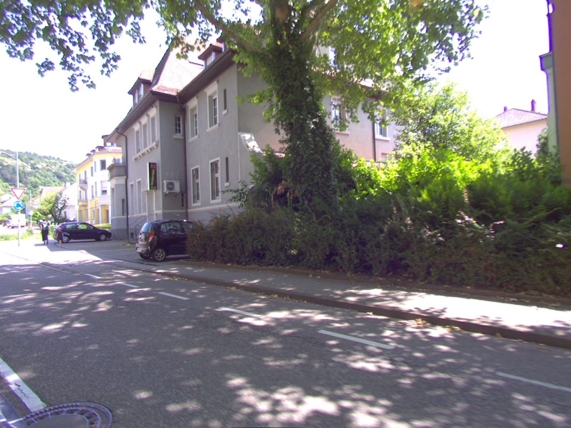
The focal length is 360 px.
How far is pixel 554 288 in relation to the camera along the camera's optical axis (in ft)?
18.9

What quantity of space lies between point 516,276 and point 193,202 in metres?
17.2

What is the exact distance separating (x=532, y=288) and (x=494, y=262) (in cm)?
66

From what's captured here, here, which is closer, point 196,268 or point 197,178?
point 196,268

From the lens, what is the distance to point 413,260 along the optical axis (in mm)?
7102

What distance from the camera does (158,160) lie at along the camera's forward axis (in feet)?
67.4

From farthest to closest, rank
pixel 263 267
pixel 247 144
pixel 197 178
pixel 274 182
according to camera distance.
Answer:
pixel 197 178
pixel 247 144
pixel 274 182
pixel 263 267

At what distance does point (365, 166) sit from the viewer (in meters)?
13.0

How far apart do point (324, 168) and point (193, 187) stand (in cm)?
1307

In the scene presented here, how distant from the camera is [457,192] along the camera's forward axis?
7.14 metres

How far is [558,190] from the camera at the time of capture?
7255 millimetres

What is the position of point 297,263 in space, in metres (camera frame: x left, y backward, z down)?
(-0.31, -9.18, 1.22)

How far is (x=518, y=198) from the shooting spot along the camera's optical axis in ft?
22.8

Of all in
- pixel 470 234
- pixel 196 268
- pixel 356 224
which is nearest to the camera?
pixel 470 234

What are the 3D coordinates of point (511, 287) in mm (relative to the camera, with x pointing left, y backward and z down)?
(-3813, -6220, 1204)

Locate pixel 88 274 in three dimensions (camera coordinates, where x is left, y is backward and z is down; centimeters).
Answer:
(585, -1032, 176)

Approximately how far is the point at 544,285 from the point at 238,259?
23.9ft

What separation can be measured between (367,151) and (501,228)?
1500cm

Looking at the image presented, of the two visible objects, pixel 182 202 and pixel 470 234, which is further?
pixel 182 202

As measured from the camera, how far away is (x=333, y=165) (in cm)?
896

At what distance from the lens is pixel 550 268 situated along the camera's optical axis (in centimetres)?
592

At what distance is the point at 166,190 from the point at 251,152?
23.7 ft
